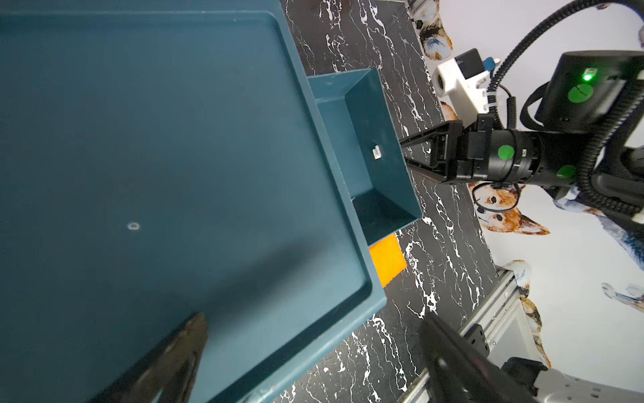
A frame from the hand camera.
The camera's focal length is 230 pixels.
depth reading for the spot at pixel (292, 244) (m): 0.118
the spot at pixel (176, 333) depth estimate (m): 0.080
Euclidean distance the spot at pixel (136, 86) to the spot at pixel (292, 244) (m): 0.099
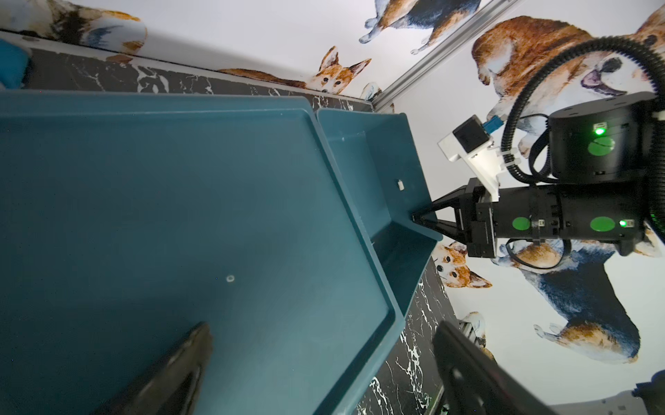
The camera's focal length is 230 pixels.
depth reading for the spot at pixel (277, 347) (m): 0.112
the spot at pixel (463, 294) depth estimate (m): 0.725
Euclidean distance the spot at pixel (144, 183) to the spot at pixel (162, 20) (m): 0.347
